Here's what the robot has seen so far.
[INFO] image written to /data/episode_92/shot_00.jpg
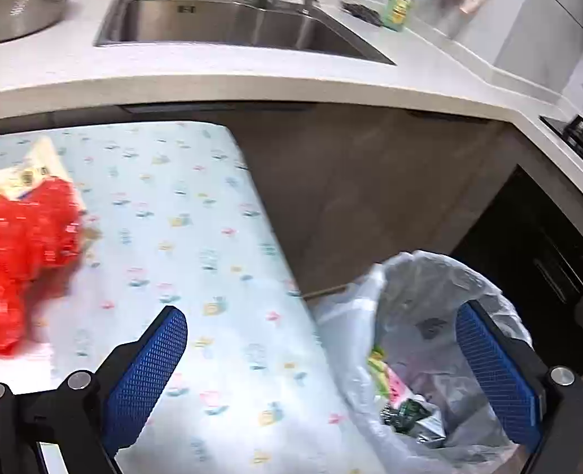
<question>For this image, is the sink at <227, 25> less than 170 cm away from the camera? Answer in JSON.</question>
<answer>{"answer": true}</answer>
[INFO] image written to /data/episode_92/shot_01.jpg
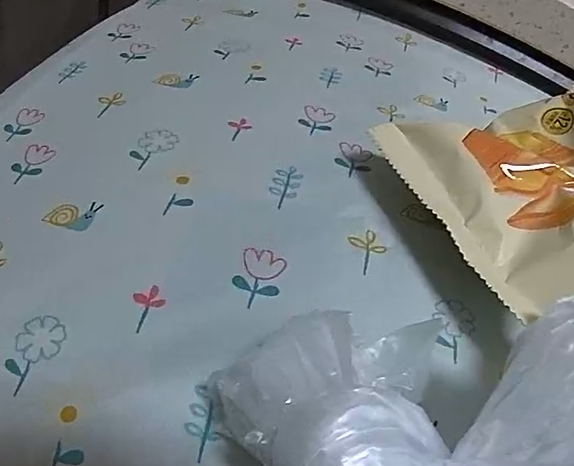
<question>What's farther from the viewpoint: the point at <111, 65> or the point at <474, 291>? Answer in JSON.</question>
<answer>{"answer": "point at <111, 65>"}</answer>
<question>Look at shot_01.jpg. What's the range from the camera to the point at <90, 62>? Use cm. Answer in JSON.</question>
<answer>{"answer_cm": 24.6}</answer>
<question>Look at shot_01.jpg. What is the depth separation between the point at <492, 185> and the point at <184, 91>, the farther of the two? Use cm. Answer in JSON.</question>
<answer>{"answer_cm": 6.0}</answer>
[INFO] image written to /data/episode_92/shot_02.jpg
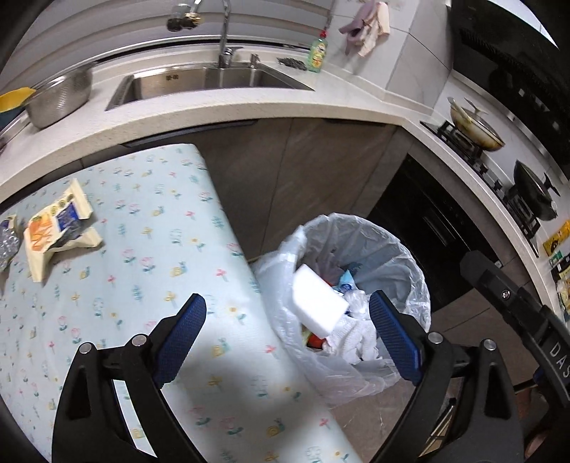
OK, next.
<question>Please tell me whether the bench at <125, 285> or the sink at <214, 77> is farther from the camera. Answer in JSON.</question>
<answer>{"answer": "sink"}</answer>
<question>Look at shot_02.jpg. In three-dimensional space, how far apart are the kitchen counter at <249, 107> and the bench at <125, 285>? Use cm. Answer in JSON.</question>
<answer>{"answer_cm": 40.0}</answer>
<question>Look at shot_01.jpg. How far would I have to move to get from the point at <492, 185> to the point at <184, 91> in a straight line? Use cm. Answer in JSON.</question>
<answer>{"answer_cm": 14.7}</answer>
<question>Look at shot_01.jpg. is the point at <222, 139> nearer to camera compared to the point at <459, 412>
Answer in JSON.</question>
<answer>{"answer": false}</answer>
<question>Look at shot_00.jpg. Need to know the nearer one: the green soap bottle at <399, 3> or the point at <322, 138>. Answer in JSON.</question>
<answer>{"answer": "point at <322, 138>"}</answer>
